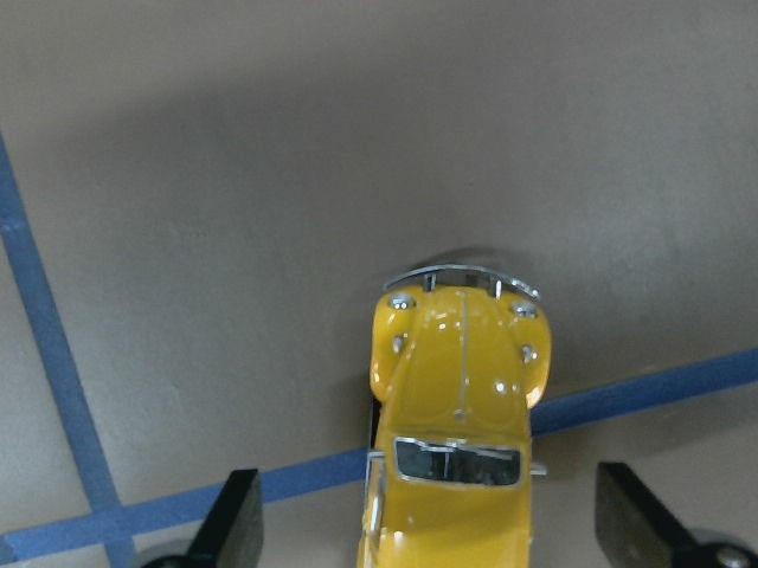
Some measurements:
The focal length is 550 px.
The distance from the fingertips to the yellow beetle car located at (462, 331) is 5.0 centimeters.
